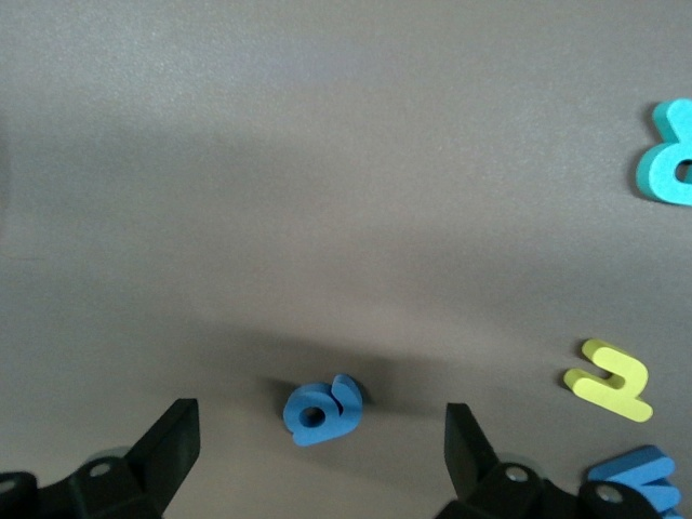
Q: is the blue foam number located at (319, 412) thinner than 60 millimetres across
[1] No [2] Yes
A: [2]
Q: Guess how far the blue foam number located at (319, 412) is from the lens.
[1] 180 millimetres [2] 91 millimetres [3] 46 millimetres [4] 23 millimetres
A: [1]
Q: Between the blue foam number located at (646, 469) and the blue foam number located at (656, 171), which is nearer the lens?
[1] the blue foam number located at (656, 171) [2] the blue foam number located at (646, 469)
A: [1]
